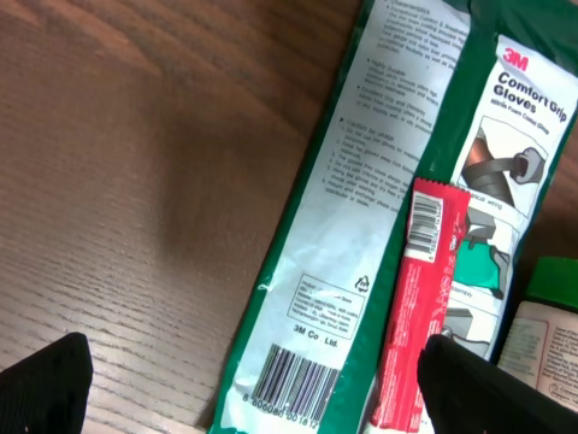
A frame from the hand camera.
**If you scanned the image starting at its left edge, which would you reach last, the black printed barcode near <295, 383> or the green pack?
[A] the black printed barcode
[B] the green pack**
B

**After releasing the black printed barcode, which way in the camera image should the wrist move to get to the green pack, right or left?
[A] right
[B] left**
A

**If we cropped this photo down to only its left half, would the red snack bag near <440, 200> still be in it?
[A] yes
[B] no**
B

